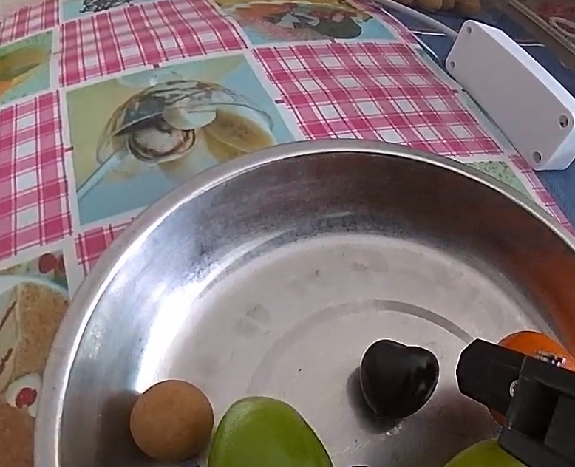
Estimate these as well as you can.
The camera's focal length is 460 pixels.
Operator: The brown fruit near (171,419) closer than the steel bowl near (409,192)?
Options: Yes | No
Robot: Yes
Operator: From the steel bowl near (409,192), how far is the brown fruit near (171,419)?
Options: 5.3 inches | 11.5 inches | 2.5 inches
Robot: 5.3 inches
Operator: nearer the camera? the surface at (376,256) or the surface at (100,428)
Options: the surface at (100,428) | the surface at (376,256)
Robot: the surface at (100,428)
Operator: Find the distance between the surface at (103,340) and the surface at (275,221).
Options: 1.6 inches | 3.3 inches
Robot: 3.3 inches
Operator: how far away is the surface at (103,340) from the camera in this shot
Options: 5.2 inches | 3.5 inches
Robot: 5.2 inches
Operator: Distance to the surface at (550,49) exceeds distance to the surface at (102,295) by how much?
Options: 10.7 inches | 5.2 inches | 2.5 inches
Robot: 10.7 inches
Operator: which one is more distant the surface at (24,418) or the surface at (275,221)
Options: the surface at (275,221) | the surface at (24,418)
Robot: the surface at (275,221)
